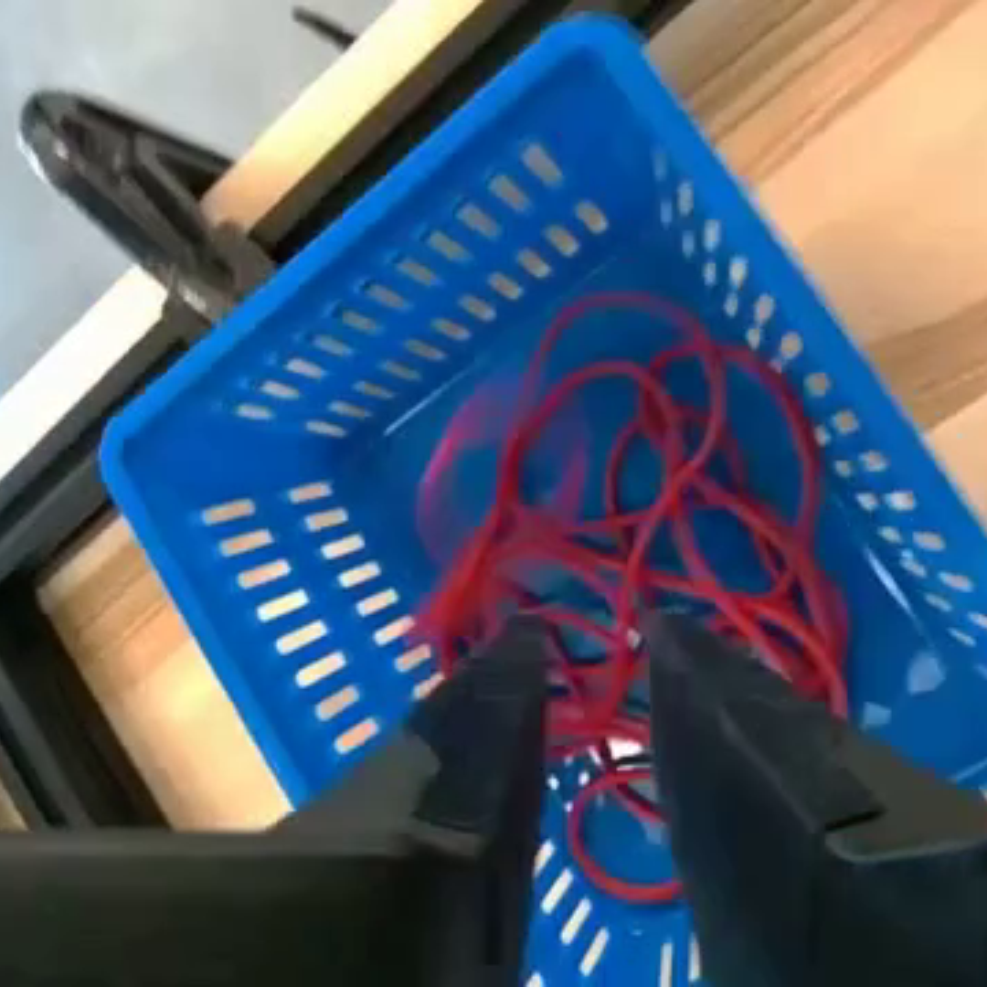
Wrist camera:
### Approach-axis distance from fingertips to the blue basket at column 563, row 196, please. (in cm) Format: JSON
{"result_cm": 6.7}

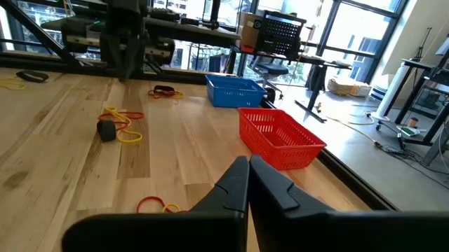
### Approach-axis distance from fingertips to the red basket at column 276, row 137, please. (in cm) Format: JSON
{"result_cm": 36.5}

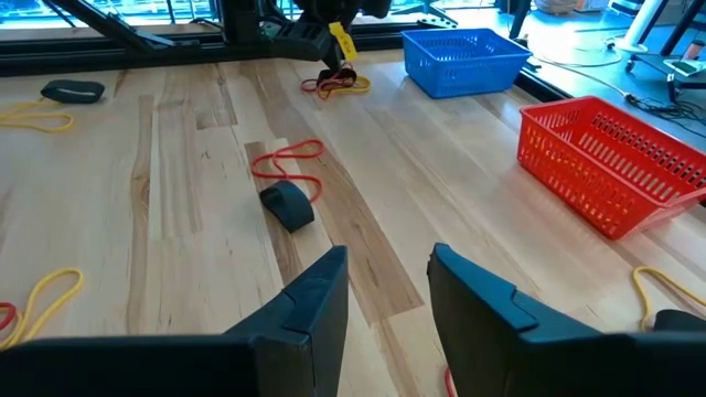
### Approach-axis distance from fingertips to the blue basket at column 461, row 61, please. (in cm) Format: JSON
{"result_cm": 38.2}

